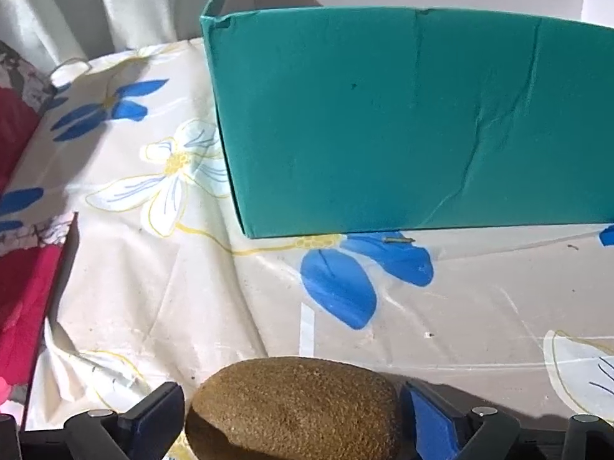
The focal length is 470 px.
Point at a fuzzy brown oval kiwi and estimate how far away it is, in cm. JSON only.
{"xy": [295, 429], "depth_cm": 11.8}
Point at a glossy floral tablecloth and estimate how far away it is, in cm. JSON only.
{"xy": [476, 302], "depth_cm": 19.0}
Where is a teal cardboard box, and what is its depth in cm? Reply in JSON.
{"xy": [464, 115], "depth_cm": 17.2}
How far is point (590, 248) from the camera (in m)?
0.205
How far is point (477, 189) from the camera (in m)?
0.201
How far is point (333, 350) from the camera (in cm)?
18.2
